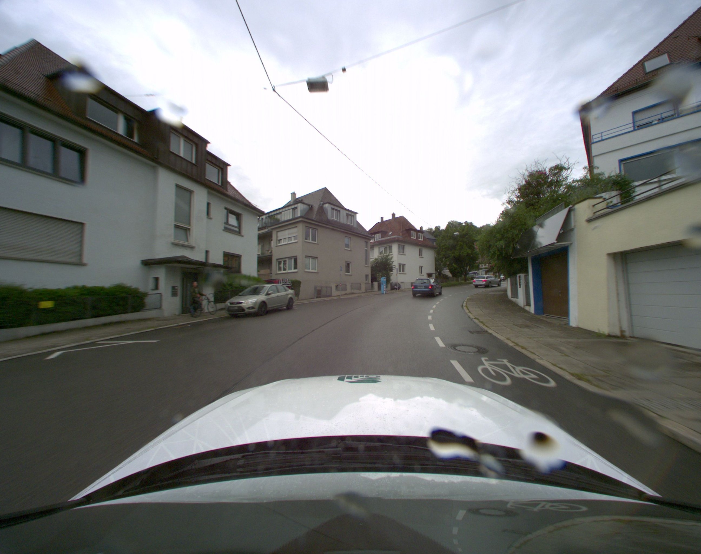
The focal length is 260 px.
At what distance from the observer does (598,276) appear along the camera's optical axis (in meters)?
6.72

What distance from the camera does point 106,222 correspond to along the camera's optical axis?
435 inches

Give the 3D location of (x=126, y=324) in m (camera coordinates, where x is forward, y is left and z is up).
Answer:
(10.18, 8.88, -1.87)

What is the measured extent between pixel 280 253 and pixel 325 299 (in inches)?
344

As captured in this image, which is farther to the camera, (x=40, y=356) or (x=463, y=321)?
(x=463, y=321)

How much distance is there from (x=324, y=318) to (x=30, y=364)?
7.07 metres

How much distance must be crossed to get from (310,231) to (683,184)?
25.1 metres

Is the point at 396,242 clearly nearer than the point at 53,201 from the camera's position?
No

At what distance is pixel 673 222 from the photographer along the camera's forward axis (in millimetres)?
4940

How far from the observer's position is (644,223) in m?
5.52

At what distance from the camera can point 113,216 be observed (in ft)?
37.1

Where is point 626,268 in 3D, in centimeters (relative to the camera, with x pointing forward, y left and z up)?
(637, -657, 17)

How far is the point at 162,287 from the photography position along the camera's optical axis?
12.3 m

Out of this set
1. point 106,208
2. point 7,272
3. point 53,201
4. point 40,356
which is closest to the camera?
point 40,356

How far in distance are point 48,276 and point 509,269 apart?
808 inches

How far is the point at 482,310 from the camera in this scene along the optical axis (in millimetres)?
11570

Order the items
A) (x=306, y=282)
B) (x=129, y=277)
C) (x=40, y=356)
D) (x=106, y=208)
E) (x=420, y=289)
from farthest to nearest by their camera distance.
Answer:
(x=306, y=282), (x=420, y=289), (x=129, y=277), (x=106, y=208), (x=40, y=356)

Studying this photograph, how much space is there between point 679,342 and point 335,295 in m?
24.3

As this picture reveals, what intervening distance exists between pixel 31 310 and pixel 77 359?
5.49 m

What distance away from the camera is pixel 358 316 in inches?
400

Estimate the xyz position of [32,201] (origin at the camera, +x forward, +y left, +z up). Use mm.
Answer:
(9005, 11086, 2489)

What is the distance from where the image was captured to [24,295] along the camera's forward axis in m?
8.02

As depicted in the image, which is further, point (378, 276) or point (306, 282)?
point (378, 276)
